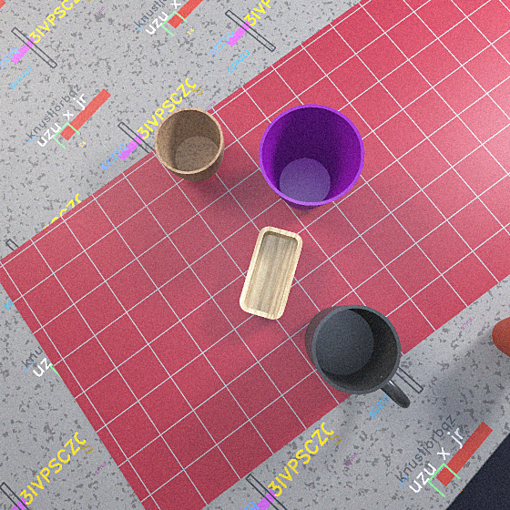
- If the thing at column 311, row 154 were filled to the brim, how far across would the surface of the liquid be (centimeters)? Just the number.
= 8.7
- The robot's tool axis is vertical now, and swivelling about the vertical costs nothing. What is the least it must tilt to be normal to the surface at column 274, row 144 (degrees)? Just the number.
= 79
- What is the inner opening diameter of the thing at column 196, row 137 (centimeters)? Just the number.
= 6.4
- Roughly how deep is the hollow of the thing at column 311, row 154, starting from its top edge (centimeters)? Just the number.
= 8.5
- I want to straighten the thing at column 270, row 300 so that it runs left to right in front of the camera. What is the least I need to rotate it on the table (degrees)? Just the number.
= 74
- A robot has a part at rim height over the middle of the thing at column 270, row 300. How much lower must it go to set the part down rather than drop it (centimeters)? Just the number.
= 2.4
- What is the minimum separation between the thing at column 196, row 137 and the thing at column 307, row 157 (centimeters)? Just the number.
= 4.7
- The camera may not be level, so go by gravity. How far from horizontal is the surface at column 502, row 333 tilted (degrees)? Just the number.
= 79
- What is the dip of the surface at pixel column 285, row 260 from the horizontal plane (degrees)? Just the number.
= 0
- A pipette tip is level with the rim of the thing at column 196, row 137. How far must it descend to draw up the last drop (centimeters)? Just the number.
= 4.8
